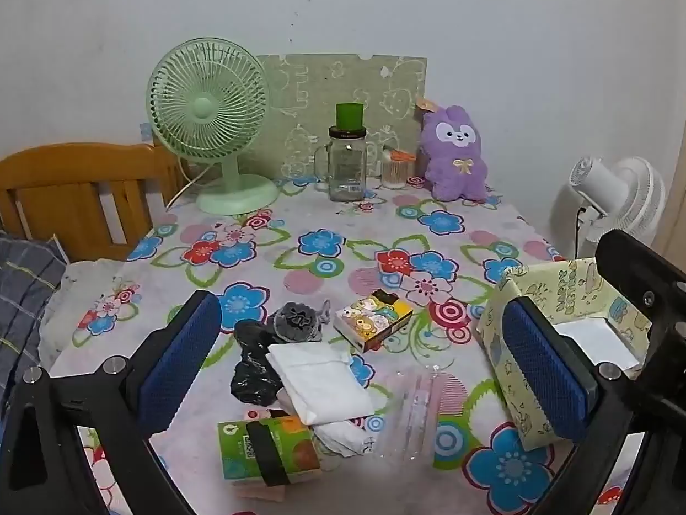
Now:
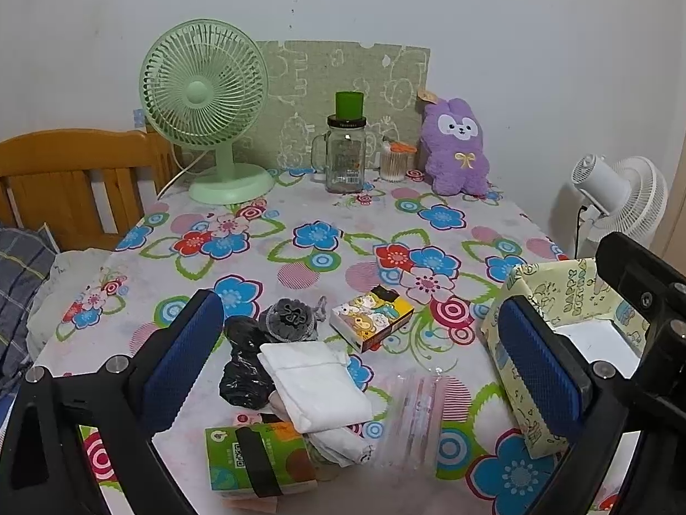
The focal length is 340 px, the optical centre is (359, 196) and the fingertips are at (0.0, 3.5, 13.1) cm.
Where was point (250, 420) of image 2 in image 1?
[260, 416]
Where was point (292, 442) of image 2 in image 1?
[298, 434]
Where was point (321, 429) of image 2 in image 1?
[325, 422]
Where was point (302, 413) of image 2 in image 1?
[308, 407]
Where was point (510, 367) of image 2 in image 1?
[503, 364]
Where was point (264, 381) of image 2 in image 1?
[272, 379]
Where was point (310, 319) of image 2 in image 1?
[314, 321]
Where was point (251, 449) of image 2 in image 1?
[260, 441]
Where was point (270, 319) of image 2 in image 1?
[277, 322]
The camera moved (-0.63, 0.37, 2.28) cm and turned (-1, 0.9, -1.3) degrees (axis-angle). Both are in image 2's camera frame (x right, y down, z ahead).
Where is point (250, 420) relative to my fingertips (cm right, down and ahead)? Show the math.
In image 1: (260, 416)
Lens distortion: too large to triangulate
Depth by eye: about 22.5 cm
Right of the camera: about -9.0 cm
Down from the camera: about 18.4 cm
From the fingertips = (right, down, depth) - fingertips = (-9.0, 18.4, 22.5) - (0.0, 3.5, 13.1) = (-9.0, 14.9, 9.4) cm
Between the fingers? no
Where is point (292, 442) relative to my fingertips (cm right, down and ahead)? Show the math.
In image 1: (298, 434)
Lens distortion: too large to triangulate
Depth by eye: about 18.9 cm
Right of the camera: about -4.7 cm
Down from the camera: about 17.2 cm
From the fingertips = (right, down, depth) - fingertips = (-4.7, 17.2, 18.9) - (0.0, 3.5, 13.1) = (-4.7, 13.7, 5.8) cm
Between the fingers? no
